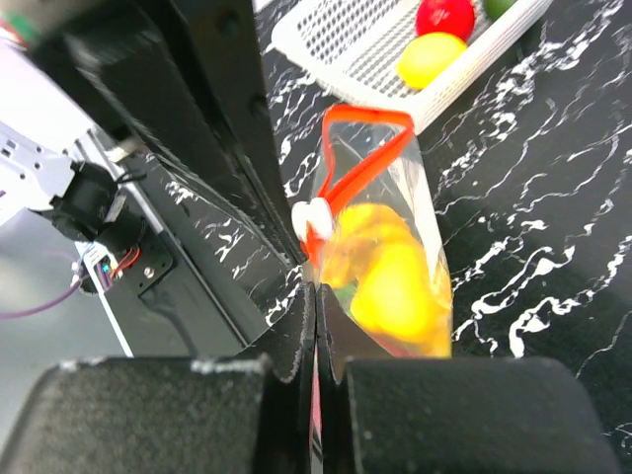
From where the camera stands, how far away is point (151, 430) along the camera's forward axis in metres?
0.030

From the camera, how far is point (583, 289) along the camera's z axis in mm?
370

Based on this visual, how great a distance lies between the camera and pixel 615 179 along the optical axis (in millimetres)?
406

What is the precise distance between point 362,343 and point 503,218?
1.279ft

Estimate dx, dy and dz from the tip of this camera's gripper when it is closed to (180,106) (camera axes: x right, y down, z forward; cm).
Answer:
(-4.2, -6.2, -2.9)

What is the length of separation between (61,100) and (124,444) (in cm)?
83.7

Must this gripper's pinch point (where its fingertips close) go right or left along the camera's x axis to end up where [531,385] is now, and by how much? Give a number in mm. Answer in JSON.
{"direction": "right", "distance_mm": 20}

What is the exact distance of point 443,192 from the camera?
0.459 metres

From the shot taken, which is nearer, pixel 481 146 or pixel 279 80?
pixel 481 146

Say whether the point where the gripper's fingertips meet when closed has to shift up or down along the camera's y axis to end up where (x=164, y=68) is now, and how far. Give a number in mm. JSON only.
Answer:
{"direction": "up", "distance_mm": 68}

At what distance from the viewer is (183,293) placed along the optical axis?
0.506 metres

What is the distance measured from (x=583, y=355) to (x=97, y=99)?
0.411 m

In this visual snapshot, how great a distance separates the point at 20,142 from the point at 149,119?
38.4cm

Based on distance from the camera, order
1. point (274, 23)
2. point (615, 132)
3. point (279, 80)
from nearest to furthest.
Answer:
point (615, 132) → point (279, 80) → point (274, 23)

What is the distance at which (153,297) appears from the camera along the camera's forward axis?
516mm

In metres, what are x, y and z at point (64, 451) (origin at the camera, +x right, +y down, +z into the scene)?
(-0.020, 0.016, 0.029)

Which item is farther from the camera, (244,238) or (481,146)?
(244,238)

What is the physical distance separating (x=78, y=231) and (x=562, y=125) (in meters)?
0.594

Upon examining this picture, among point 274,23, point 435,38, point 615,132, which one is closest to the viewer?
point 615,132

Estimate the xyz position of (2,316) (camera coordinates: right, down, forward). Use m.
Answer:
(-0.490, 0.116, 0.591)

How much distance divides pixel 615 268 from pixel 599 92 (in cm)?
22.5

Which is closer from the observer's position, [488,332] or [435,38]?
[488,332]

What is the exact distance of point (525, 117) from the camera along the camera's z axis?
47.0cm

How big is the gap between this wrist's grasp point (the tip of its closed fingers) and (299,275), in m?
0.320

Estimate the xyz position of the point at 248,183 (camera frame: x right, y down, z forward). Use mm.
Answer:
(-29, -23, 155)

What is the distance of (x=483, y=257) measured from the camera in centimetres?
41.2

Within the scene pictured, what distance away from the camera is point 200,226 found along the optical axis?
55.0 centimetres
